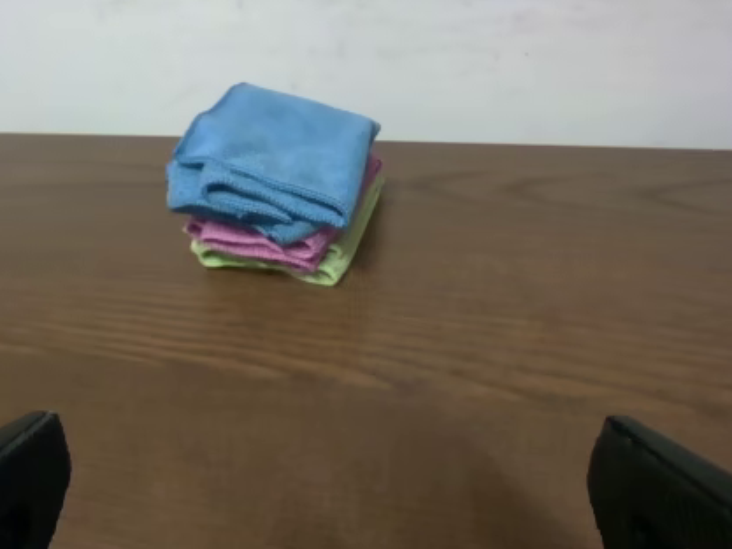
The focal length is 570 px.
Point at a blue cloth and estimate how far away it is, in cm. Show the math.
Location: (267, 167)
Endpoints: (183, 138), (358, 191)
Span in the image = √((358 − 183)² + (191 − 138)²) = 183 px
Actual span ≈ 12.6 cm
Depth = focal length × actual span / span in the image = 570 × 12.6 / 183 = 39.2 cm
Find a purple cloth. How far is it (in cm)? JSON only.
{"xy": [232, 239], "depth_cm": 38.9}
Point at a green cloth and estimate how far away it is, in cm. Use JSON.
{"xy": [341, 251], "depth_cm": 41.1}
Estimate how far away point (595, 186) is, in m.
0.51
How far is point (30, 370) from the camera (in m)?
0.35
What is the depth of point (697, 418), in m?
0.29
